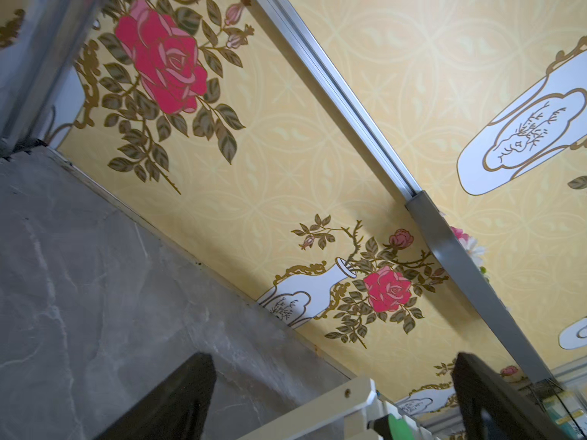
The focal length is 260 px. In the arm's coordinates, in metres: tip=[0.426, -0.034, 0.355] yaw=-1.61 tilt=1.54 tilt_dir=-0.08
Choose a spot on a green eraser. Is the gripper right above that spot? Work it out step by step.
Green eraser: at (400, 437)
Where the gripper would land: below the image
Gap right in the image ≈ 0.126 m
Gap up in the image ≈ 0.028 m
Image right, in the arm's axes = (cos(yaw), sin(yaw)) = (cos(-1.61), sin(-1.61)) = (-0.039, -0.999)
Image up, in the arm's axes = (-sin(yaw), cos(yaw)) = (0.999, -0.039)
Move = gap right × image right + gap up × image up = 0.126 × (-0.039, -0.999) + 0.028 × (0.999, -0.039) = (0.023, -0.127) m
Goal = tip + move = (0.426, -0.034) + (0.023, -0.127) = (0.449, -0.161) m
Distance to move = √(0.023² + (-0.127)²) = 0.129 m
Lined up (within 0.02 m)? 0.129 ≥ 0.02, so no
